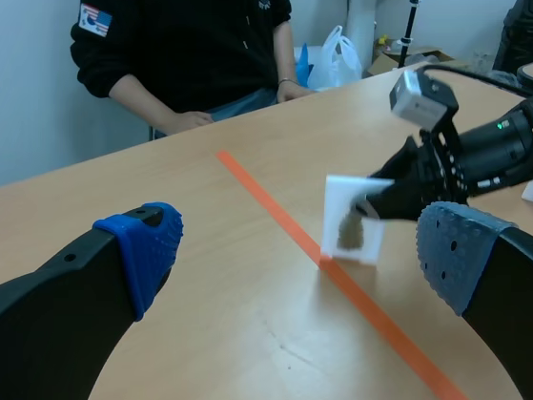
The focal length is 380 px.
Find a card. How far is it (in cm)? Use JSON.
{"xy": [344, 189], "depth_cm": 36.6}
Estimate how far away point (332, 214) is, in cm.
38.5
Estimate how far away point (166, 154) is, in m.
0.602
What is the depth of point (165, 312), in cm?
37.9
